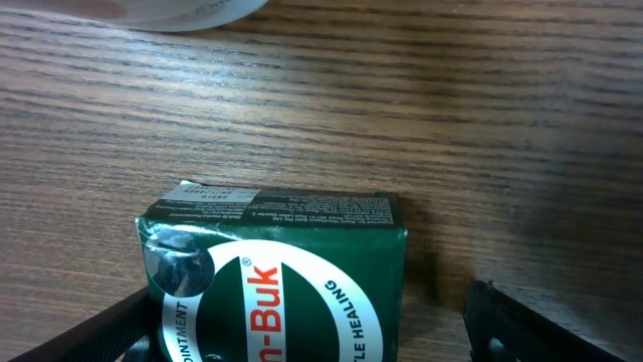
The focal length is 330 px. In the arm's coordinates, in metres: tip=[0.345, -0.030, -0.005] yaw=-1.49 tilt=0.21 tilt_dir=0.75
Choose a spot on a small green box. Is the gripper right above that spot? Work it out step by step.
Small green box: at (275, 261)
Spot straight below the gripper: (318, 297)
Offset right in the picture ≈ -0.007 m
Offset up in the picture ≈ 0.021 m
Picture right, in the arm's axes = (cos(yaw), sin(yaw)) = (cos(-1.49), sin(-1.49)) = (0.081, -0.997)
Picture up, in the arm's axes = (-sin(yaw), cos(yaw)) = (0.997, 0.081)
Move = offset right · picture right + offset up · picture up = -0.007 · (0.081, -0.997) + 0.021 · (0.997, 0.081) = (0.020, 0.009) m
Target = tip + move = (0.345, -0.030) + (0.020, 0.009) = (0.365, -0.021) m
Distance to move = √(0.020² + 0.009²) = 0.022 m
Lined up (within 0.02 m)? 0.022 ≥ 0.02, so no
